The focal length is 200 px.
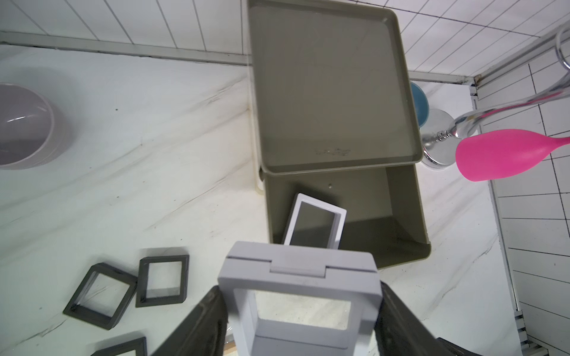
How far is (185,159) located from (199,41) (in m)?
0.24

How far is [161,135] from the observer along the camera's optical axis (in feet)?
1.22

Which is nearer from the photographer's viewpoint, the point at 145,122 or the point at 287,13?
the point at 287,13

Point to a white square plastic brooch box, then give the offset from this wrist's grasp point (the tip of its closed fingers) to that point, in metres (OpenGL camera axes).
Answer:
[299,268], offset (0.002, 0.017, 0.016)

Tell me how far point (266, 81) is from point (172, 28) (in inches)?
12.67

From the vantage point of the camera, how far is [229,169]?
392mm

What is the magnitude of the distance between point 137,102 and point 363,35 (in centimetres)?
39.6

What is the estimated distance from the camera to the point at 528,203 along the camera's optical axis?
51.5 centimetres

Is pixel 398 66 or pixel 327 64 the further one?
pixel 398 66

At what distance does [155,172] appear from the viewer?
36.0 cm

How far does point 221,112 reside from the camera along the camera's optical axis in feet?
1.32

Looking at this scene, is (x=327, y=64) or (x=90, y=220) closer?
(x=327, y=64)

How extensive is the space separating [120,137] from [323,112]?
0.36 m

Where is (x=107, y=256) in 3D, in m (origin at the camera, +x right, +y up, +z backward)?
(-0.308, -0.120, -0.328)

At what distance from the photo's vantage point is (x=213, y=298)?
8.3cm

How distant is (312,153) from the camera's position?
0.702 ft

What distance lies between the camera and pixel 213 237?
36.9 centimetres

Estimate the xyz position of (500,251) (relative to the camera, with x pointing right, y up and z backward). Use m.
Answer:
(0.550, -0.182, -0.531)
